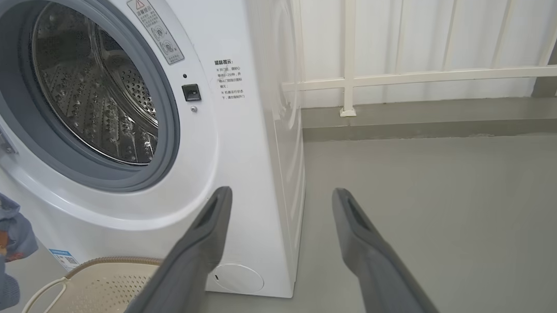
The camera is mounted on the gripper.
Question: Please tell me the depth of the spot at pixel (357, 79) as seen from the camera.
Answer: Approximately 39.1 in.

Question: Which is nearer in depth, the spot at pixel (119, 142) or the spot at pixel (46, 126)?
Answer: The spot at pixel (46, 126).

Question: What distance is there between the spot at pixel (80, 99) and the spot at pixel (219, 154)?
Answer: Approximately 16.0 in.

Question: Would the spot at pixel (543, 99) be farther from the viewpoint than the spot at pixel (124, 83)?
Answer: Yes.

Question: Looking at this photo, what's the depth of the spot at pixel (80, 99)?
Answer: Approximately 20.6 in.

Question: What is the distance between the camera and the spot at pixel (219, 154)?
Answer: Approximately 13.6 in.

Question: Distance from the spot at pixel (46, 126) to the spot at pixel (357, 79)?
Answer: Approximately 37.6 in.

